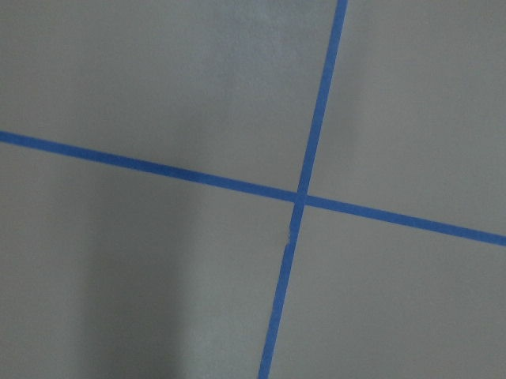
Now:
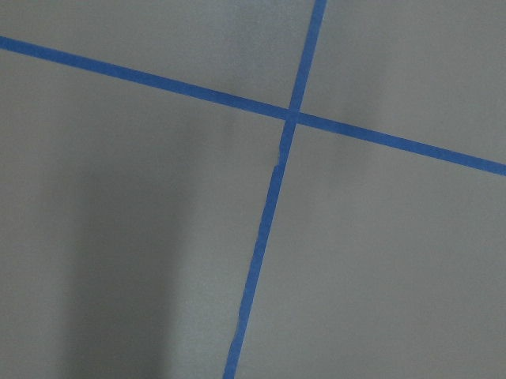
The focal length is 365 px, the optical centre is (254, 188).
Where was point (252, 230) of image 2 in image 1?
[267, 305]
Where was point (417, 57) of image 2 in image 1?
[413, 140]
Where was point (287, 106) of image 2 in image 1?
[295, 190]
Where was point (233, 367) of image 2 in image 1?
out of view
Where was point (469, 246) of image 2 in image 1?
[468, 311]
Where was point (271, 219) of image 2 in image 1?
[284, 294]
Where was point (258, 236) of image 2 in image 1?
[273, 310]
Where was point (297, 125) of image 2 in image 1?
[306, 206]
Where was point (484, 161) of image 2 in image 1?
[478, 232]
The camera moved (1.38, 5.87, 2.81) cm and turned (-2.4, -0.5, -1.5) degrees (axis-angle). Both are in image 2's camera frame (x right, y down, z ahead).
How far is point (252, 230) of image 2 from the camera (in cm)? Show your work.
In image 1: (267, 305)
Lens distortion: small
With the camera's turn undone = (267, 305) rotated by (2.4, 0.5, 1.5) degrees = (267, 289)
Parallax in y = 289 − 230 = 59 px
Pixels from centre = 289 − 188 = 101 px
Depth = (focal length × move down − pixels from centre × move ahead) / parallax = (365 × 5.87 − 101 × 2.81) / 59 = (2142.55 − 283.81) / 59 = 1858.74 / 59 = 31.5 cm
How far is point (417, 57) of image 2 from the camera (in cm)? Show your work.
In image 1: (413, 140)
Lens distortion: small
With the camera's turn undone = (413, 140) rotated by (2.4, 0.5, 1.5) degrees = (419, 128)
Parallax in y = 128 − 57 = 71 px
Pixels from centre = 128 − 188 = -60 px
Depth = (focal length × move down − pixels from centre × move ahead) / parallax = (365 × 5.87 − (-60) × 2.81) / 71 = (2142.55 − (-168.6)) / 71 = 2311.15 / 71 = 32.6 cm
